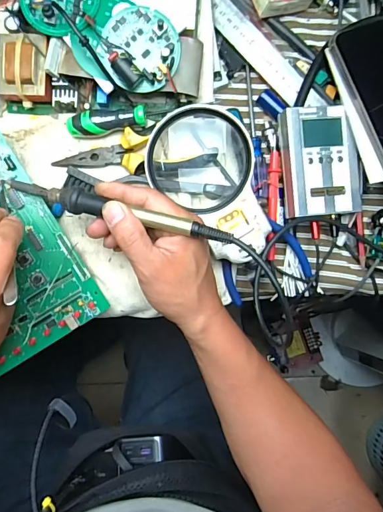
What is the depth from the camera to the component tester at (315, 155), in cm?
38.4
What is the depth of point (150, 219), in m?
0.317
